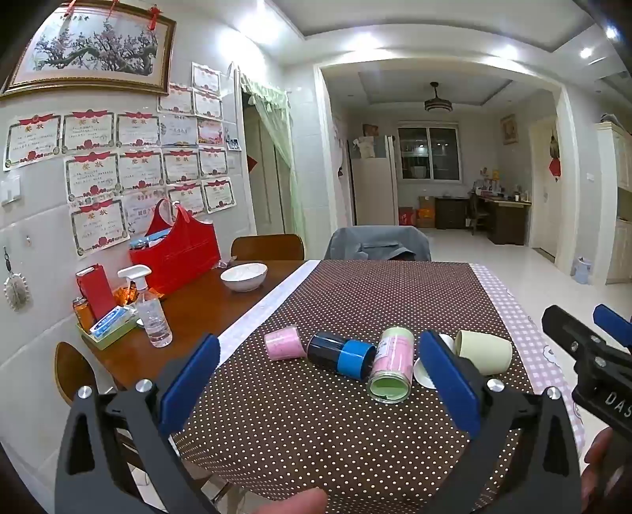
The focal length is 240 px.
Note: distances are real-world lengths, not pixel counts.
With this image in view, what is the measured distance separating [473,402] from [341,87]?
13.212 feet

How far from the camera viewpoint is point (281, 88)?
81.34 inches

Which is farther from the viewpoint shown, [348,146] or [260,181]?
[348,146]

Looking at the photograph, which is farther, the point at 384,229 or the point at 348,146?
the point at 348,146

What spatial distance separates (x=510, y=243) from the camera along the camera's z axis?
10.215ft

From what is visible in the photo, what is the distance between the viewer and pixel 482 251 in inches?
118.03

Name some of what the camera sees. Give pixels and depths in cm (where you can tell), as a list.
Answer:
- blue band [342,355]
- small pink cup [283,342]: 42.9 cm

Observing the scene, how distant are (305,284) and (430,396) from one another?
0.545 metres

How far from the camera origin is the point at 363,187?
3820 millimetres

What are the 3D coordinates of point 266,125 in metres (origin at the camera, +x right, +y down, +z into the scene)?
(-0.449, -1.215, 1.834)

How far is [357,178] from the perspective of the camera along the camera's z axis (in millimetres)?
3787

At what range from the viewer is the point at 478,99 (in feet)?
9.710

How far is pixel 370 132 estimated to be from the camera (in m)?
3.671

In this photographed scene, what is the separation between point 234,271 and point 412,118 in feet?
16.406

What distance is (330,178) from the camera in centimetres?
243.6

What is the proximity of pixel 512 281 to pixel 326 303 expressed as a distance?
2.490 meters

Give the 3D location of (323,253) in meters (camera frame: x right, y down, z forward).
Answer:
(0.058, -0.130, 2.732)

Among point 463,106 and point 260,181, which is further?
point 463,106
